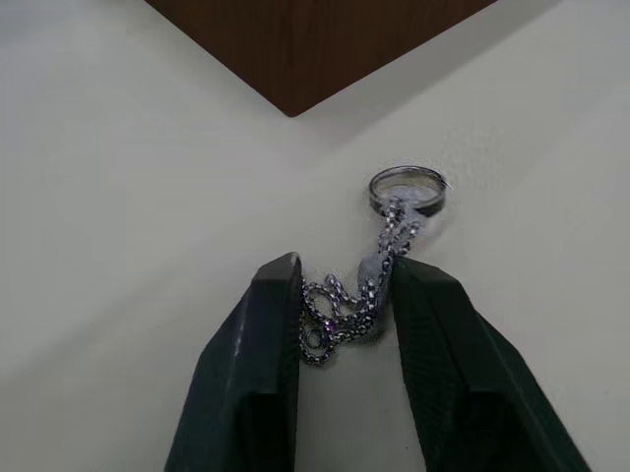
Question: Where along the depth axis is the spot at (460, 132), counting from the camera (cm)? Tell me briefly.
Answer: The spot at (460, 132) sits 13.6cm from the camera.

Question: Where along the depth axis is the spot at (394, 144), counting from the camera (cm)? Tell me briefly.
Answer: The spot at (394, 144) sits 13.2cm from the camera.

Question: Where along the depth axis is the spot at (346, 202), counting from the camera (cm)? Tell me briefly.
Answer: The spot at (346, 202) sits 11.8cm from the camera.

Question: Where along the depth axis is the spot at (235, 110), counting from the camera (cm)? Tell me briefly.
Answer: The spot at (235, 110) sits 13.9cm from the camera.

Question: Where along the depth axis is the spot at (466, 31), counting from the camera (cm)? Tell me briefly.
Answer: The spot at (466, 31) sits 16.9cm from the camera.

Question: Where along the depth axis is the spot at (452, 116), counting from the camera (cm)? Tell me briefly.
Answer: The spot at (452, 116) sits 14.1cm from the camera.

